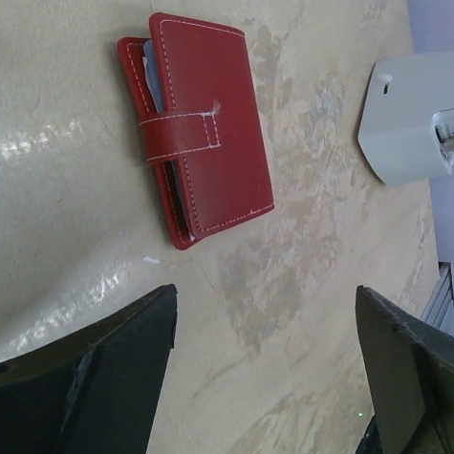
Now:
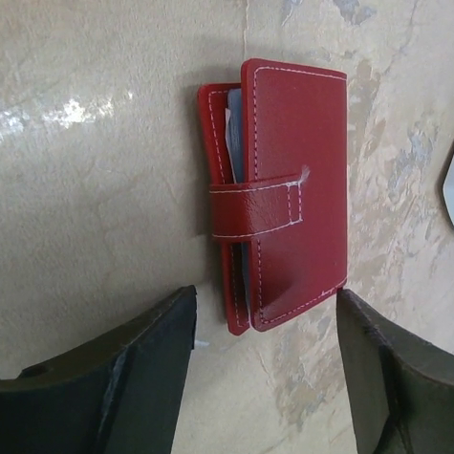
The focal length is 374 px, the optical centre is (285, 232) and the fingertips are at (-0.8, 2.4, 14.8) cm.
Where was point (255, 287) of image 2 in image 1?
[188, 200]
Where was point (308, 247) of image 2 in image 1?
[230, 170]
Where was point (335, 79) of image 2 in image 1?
[233, 34]
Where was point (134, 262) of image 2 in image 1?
[83, 184]
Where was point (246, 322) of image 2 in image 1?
[188, 239]
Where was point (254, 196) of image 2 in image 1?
[175, 122]
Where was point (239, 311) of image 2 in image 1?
[180, 228]
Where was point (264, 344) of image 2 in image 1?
[211, 267]
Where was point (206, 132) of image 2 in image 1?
[129, 75]
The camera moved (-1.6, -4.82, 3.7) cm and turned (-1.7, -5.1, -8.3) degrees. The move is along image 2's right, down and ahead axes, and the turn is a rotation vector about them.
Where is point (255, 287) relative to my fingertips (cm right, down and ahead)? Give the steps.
Match in image 1: (188, 200)
Lens distortion: small
Corrected for the turn = (188, 200) rotated by (1.7, 5.1, 8.3) degrees = (229, 178)
Parallax in y = 178 - 287 = -109 px
Pixels from centre = 178 - 232 = -54 px
Depth = (focal length · move down - pixels from centre · move ahead) / parallax = (374 · (-4.82) - (-54) · 3.7) / (-109) = (-1802.68 - (-199.8)) / (-109) = -1602.88 / (-109) = 14.7 cm
Right of the camera = (x - centre x) · depth / focal length = (255 - 285) · 14.7 / 374 = -1.2 cm
Down from the camera = (y - centre y) · depth / focal length = (287 - 232) · 14.7 / 374 = 2.2 cm
Offset = (right, down, depth) - fingertips = (-1.2, 2.2, 14.7) - (-0.8, 2.4, 14.8) = (-0.4, -0.2, -0.1) cm
If I closed now, would that point be between the fingertips? yes
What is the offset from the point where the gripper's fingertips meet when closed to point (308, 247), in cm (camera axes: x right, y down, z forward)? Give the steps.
Match in image 1: (230, 170)
Lens distortion: small
Corrected for the turn = (230, 170) rotated by (1.7, 5.1, 8.3) degrees = (274, 154)
Parallax in y = 154 - 247 = -93 px
Pixels from centre = 154 - 232 = -78 px
Depth = (focal length · move down - pixels from centre · move ahead) / parallax = (374 · (-4.82) - (-78) · 3.7) / (-93) = (-1802.68 - (-288.6)) / (-93) = -1514.08 / (-93) = 16.3 cm
Right of the camera = (x - centre x) · depth / focal length = (308 - 285) · 16.3 / 374 = 1.0 cm
Down from the camera = (y - centre y) · depth / focal length = (247 - 232) · 16.3 / 374 = 0.7 cm
Offset = (right, down, depth) - fingertips = (1.0, 0.7, 16.3) - (-0.8, 2.4, 14.8) = (1.8, -1.7, 1.5) cm
If I closed now, would that point be between the fingertips? no
